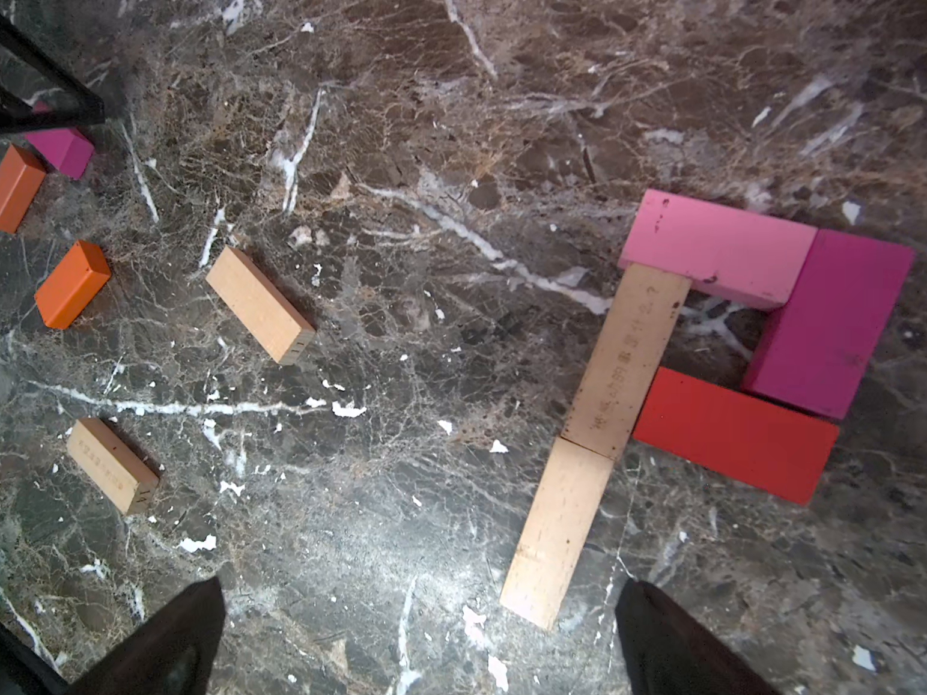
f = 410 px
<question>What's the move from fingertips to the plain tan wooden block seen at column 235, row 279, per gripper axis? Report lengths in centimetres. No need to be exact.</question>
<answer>11 to the left; 3 up; 18 forward</answer>
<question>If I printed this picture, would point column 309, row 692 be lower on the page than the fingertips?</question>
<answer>yes</answer>
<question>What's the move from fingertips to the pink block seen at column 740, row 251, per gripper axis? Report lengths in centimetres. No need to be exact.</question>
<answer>12 to the right; 6 up; 10 forward</answer>
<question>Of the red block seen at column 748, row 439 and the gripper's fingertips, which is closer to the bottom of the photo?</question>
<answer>the gripper's fingertips</answer>
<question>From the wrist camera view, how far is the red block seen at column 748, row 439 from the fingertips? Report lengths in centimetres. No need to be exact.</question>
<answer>14</answer>
